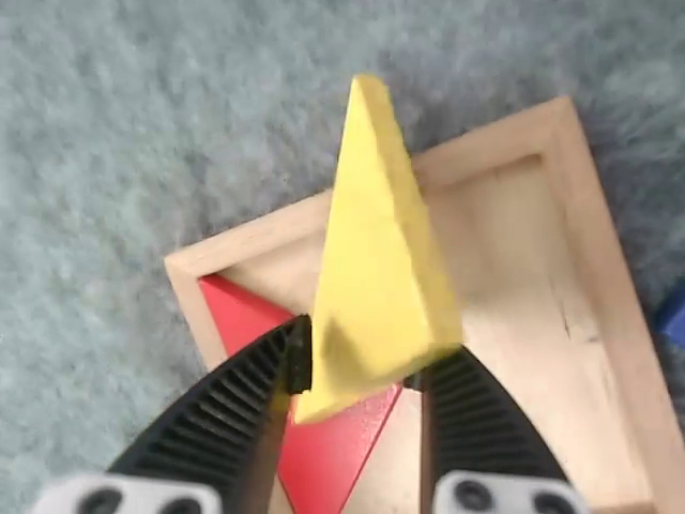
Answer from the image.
What's the distance to pixel [104, 118] from the camera position?
(A) 108mm
(B) 169mm
B
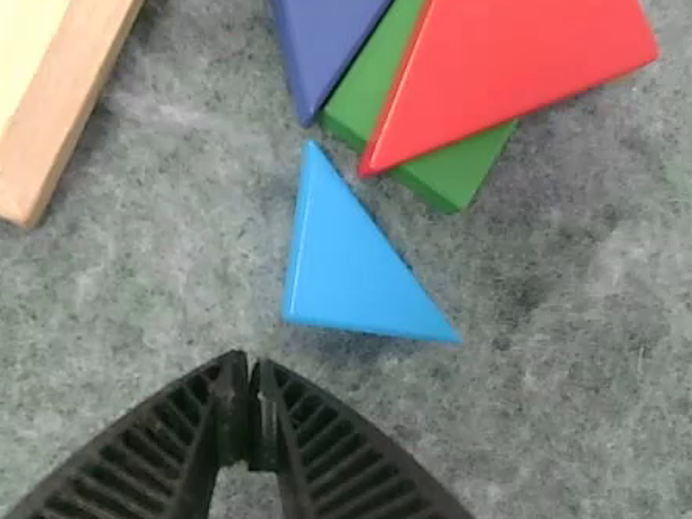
What's the distance to the blue triangle at pixel [351, 270] from the camera position?
(A) 64mm
(B) 136mm
(C) 30mm
(D) 287mm
B
